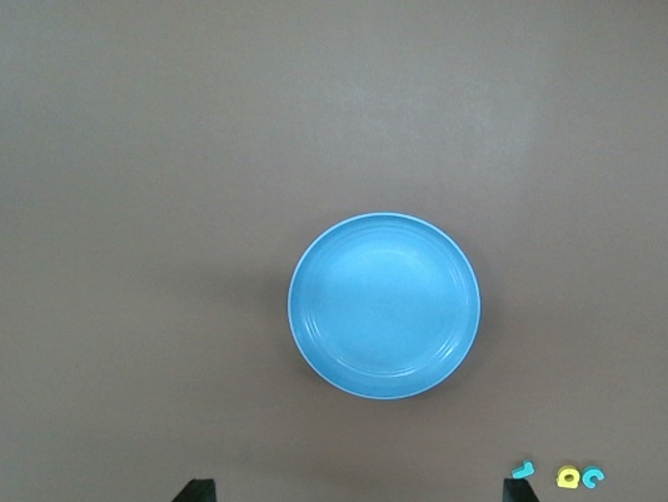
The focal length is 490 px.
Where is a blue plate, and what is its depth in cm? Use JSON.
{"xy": [383, 297], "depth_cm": 51.7}
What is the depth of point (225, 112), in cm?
47.9
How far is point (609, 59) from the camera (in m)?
0.467
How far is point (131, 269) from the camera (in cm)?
51.6
